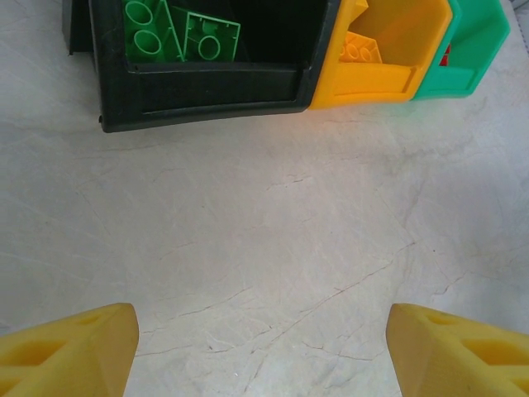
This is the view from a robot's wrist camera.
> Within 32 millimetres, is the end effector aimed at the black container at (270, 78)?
nope
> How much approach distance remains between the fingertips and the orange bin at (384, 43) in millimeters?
231 millimetres
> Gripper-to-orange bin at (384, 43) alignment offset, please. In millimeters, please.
right 104 millimetres and up 72 millimetres
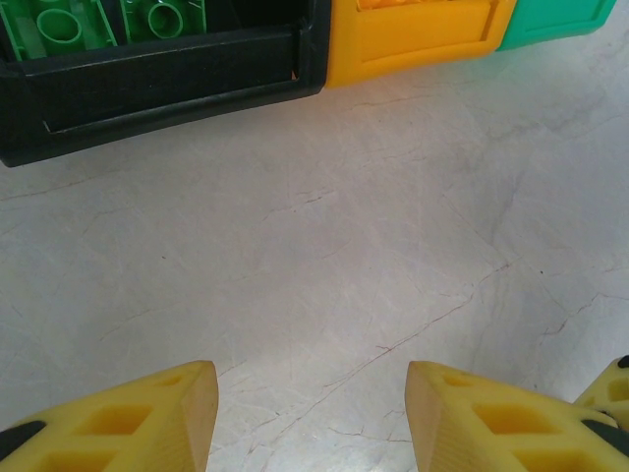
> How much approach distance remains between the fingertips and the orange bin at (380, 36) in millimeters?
121 millimetres
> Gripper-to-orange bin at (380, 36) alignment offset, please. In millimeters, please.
right 31 millimetres and up 78 millimetres
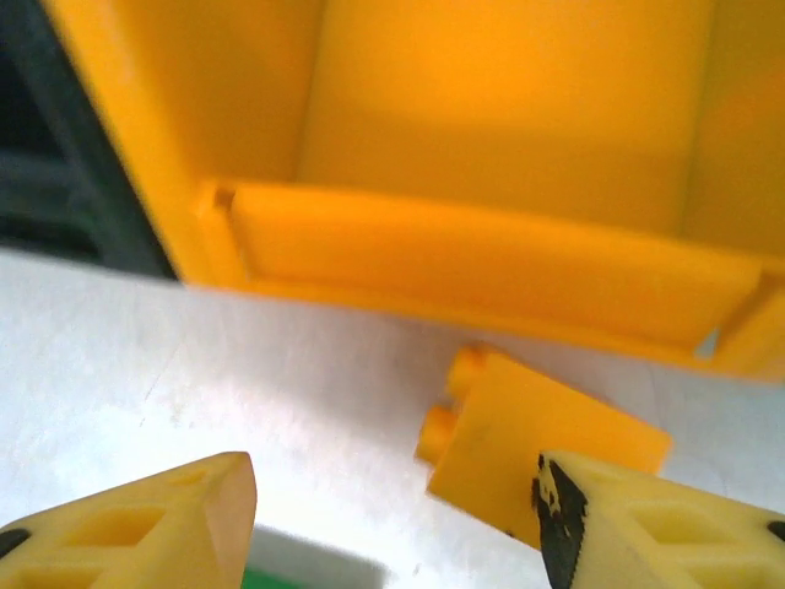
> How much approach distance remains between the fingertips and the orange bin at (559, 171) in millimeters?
55 millimetres
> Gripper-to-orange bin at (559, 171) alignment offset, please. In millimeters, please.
right 42 millimetres and up 47 millimetres
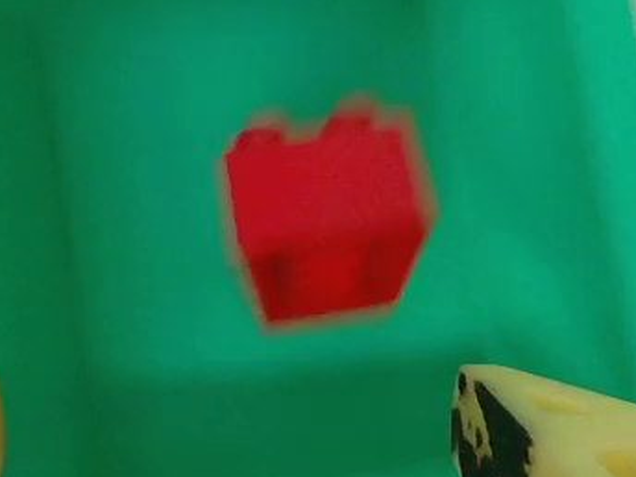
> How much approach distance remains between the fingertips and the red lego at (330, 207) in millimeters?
40 millimetres
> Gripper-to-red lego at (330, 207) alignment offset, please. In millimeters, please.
right 19 millimetres and up 5 millimetres
